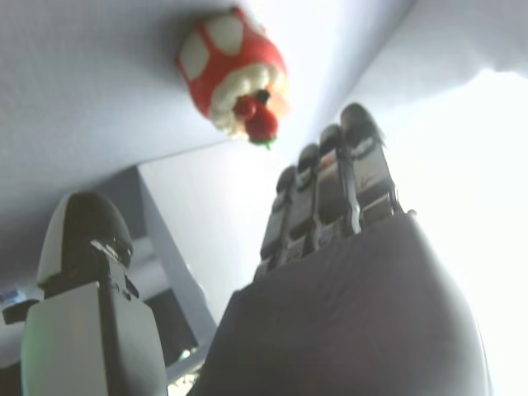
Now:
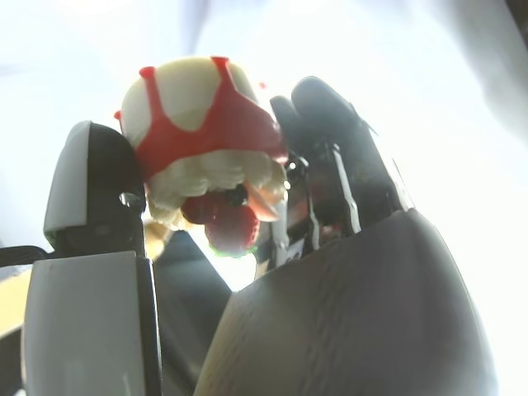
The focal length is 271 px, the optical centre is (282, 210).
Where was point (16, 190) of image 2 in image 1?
[216, 261]
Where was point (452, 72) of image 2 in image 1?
out of view
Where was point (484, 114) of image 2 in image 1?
out of view
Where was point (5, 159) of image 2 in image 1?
[206, 231]
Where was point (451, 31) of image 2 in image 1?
out of view
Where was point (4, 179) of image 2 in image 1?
[207, 250]
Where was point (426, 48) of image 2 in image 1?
out of view
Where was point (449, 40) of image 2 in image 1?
out of view
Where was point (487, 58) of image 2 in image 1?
out of view
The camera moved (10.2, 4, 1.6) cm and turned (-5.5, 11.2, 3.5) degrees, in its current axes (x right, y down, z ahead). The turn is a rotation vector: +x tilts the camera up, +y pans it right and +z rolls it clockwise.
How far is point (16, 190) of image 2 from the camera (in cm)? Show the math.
Same point in image 1: (216, 261)
Lens distortion: too large to triangulate
Depth ≈ 19.6 cm
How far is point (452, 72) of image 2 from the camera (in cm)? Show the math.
Same point in image 1: out of view, so can't triangulate
Depth ≈ 17.6 cm
